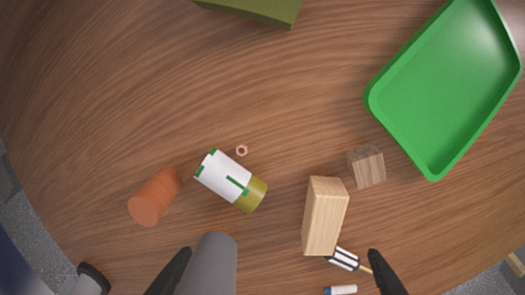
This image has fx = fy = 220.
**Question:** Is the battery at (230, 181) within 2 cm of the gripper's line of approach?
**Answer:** no

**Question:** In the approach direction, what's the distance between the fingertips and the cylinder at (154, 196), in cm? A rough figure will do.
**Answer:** Around 6 cm forward.

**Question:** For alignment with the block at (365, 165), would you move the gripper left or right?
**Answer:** The block at (365, 165)? right.

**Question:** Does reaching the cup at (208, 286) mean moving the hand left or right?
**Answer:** Left, no doubt.

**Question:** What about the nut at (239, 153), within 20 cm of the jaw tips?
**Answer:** yes

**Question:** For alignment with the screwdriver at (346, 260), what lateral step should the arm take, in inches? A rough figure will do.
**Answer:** It's 3 in right.

